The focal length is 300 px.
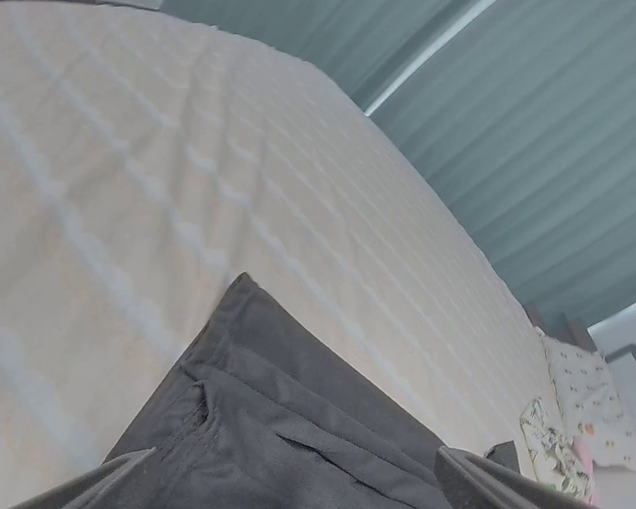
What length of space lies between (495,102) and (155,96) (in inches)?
59.56

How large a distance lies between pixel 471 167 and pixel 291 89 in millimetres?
1108

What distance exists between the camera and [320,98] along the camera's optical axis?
848 millimetres

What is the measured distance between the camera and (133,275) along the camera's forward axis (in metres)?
0.18

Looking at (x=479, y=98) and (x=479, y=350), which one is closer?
(x=479, y=350)

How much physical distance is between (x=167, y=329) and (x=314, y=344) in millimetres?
114

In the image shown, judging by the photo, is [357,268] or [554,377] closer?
[357,268]

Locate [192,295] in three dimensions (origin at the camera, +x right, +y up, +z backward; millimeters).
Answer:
(-87, -27, -197)

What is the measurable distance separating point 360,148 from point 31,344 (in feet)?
2.53

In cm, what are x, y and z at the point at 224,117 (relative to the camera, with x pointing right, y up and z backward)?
(-12.1, 18.7, -38.4)

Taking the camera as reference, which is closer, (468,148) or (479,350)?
(479,350)

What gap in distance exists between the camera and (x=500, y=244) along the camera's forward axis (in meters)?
1.53

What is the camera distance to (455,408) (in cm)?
34.3

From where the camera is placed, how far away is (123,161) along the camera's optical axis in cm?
22.6

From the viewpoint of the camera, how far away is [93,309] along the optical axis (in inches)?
5.70

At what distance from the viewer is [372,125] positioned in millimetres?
1163

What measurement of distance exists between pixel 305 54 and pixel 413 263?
4.792ft

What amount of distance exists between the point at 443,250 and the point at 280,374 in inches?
26.03

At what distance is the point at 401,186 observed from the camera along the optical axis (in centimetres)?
83.1

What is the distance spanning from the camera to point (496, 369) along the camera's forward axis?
549 mm

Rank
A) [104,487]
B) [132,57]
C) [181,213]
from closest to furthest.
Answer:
[104,487], [181,213], [132,57]

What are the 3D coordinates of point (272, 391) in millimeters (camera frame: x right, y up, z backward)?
(-29, -88, -179)

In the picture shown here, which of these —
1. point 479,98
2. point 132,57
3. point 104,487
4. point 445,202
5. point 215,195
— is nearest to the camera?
point 104,487
